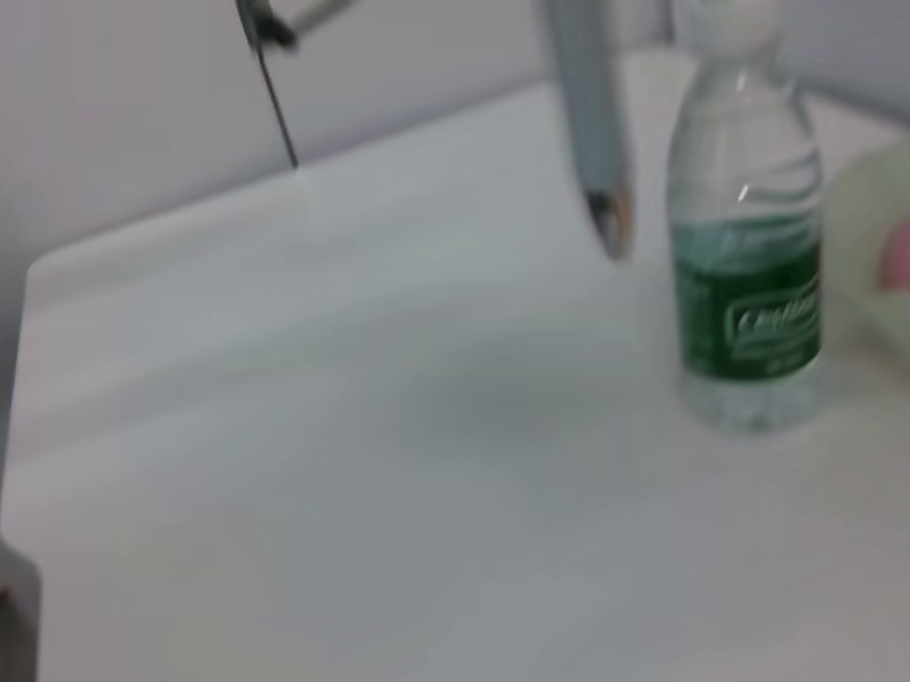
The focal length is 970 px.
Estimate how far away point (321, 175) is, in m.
0.83
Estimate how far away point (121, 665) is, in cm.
39.5
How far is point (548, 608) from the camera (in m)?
0.37
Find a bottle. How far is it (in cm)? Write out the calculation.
Location: (747, 273)
Endpoints: (668, 215), (820, 215)
Size in pixels = 820 - 668 = 152 px
Actual size: about 5.7 cm
Distance = focal length * actual size / size in pixels = 970 * 5.7 / 152 = 36.4 cm
